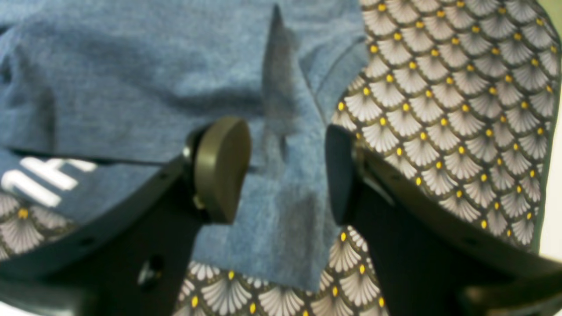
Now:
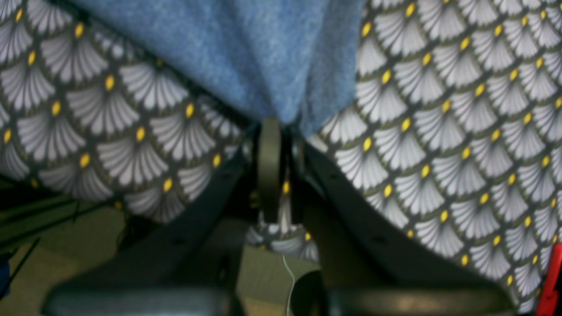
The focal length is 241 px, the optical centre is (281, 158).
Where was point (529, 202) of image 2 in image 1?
out of view
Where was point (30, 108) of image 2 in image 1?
out of view
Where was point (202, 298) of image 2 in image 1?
on the gripper
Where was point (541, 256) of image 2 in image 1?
out of view
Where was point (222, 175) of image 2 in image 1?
on the gripper
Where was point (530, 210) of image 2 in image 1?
out of view
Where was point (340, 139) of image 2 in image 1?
out of view
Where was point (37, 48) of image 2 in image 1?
out of view
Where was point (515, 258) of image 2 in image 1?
out of view
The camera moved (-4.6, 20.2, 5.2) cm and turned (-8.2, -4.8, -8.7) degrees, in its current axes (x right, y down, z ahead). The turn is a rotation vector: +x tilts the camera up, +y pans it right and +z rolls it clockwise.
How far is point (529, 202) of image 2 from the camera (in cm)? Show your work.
Same point in image 1: out of view, so can't triangulate
Depth by eye ≈ 15.0 cm
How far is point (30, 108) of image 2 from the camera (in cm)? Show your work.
Same point in image 1: out of view, so can't triangulate
Depth by eye ≈ 11.1 cm
